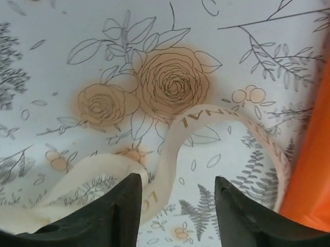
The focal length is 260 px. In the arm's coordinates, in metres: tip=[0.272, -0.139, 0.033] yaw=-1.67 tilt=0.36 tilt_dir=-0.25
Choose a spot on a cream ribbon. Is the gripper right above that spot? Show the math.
Cream ribbon: at (195, 117)
Going straight down, the gripper lands at: (175, 159)
Offset right in the picture ≈ 0.011 m
Offset up in the picture ≈ 0.029 m
Picture right, in the arm's axes = (cos(yaw), sin(yaw)) = (cos(-1.67), sin(-1.67)) = (-0.099, -0.995)
Picture up, in the arm's axes = (-sin(yaw), cos(yaw)) = (0.995, -0.099)
Move = offset right · picture right + offset up · picture up = 0.011 · (-0.099, -0.995) + 0.029 · (0.995, -0.099) = (0.028, -0.014) m
New position = tip + move = (0.272, -0.139) + (0.028, -0.014) = (0.300, -0.153) m
Distance to move = √(0.028² + (-0.014)²) = 0.031 m
Lined up (within 0.02 m)? 0.031 ≥ 0.02, so no
